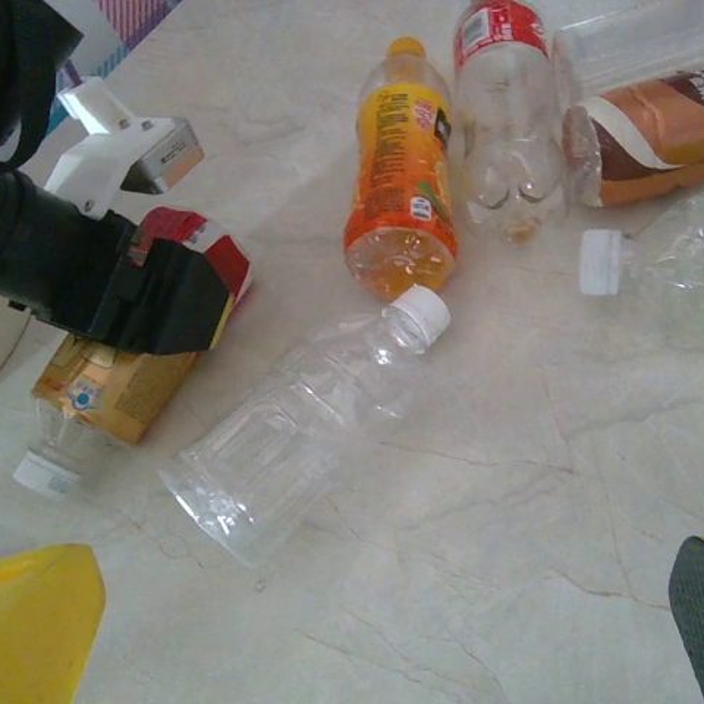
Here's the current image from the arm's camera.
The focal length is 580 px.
Which way does the white cap at 600,250 slide in the picture if it's pulled toward the orange bottle at 402,242, right or left? Format: JSON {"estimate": "left"}
Turned upside down by a half turn, would the image show the white cap at 600,250 in its right half? Format: JSON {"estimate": "no"}
